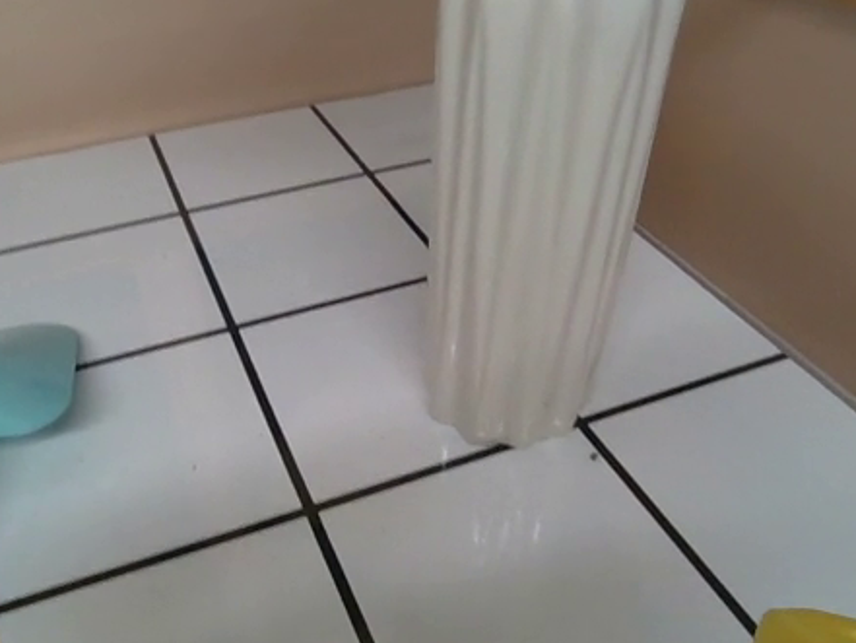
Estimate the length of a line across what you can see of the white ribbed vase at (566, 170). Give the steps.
True size ≈ 5.4 cm
Endpoints: (438, 164), (643, 174)
Apparent size = √((643 − 438)² + (174 − 164)²) = 205 px
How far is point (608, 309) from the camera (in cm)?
23.4
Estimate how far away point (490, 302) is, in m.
0.226
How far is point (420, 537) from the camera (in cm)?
23.6
